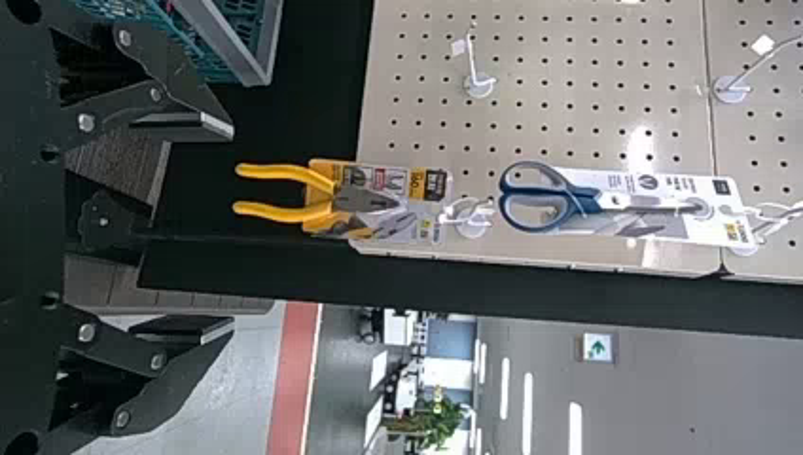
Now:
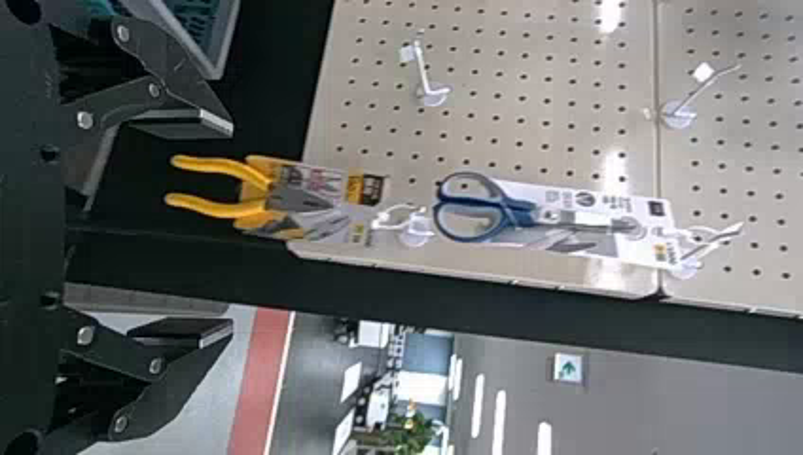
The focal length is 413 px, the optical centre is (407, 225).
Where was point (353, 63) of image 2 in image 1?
[398, 59]
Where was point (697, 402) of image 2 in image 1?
[731, 376]
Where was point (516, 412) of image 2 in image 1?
[544, 393]
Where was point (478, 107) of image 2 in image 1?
[525, 95]
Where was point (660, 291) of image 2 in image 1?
[721, 268]
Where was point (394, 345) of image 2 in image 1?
[418, 333]
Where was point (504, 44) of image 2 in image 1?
[548, 30]
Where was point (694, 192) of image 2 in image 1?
[752, 167]
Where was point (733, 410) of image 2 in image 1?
[770, 382]
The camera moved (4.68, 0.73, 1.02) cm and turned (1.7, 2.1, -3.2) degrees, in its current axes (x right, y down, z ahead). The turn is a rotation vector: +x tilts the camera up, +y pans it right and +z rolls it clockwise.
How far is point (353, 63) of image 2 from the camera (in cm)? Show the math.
Match in image 1: (398, 59)
Lens distortion: small
With the camera's turn undone = (398, 59) rotated by (-1.7, -2.1, 3.2) degrees = (392, 72)
Parallax in x = 392 - 353 = 39 px
Pixels from centre = 392 - 407 = -15 px
Depth = (focal length × move right - pixels from centre × move ahead) / parallax = (413 × 4.68 - (-15) × 1.02) / 39 = (1932.84 - (-15.3)) / 39 = 1948.14 / 39 = 50.0 cm
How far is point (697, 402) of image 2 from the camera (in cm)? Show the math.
Match in image 1: (731, 376)
Lens distortion: small
With the camera's turn undone = (731, 376) rotated by (-1.7, -2.1, 3.2) degrees = (702, 403)
Parallax in x = 702 - 697 = 5 px, too small to triangulate
Depth by eye ≈ 297.9 cm
